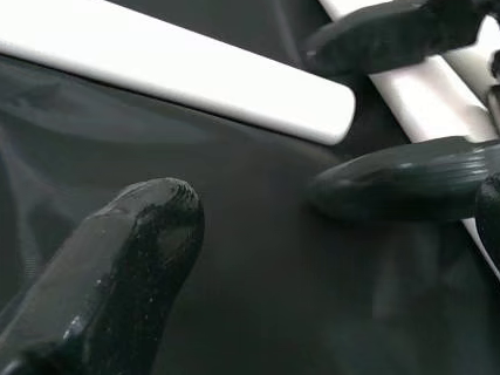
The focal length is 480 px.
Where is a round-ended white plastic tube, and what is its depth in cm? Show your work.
Pixel: (145, 59)
Edges: (117, 85), (142, 15)
Size in the image = √((142 − 117)² + (85 − 15)²) = 74 px
Actual size ≈ 2.4 cm
Distance from the camera = focal length × actual size / size in the image = 480 × 2.4 / 74 = 15.6 cm
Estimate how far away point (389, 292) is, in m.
0.158
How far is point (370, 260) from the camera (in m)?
0.162
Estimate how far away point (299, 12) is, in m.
0.229
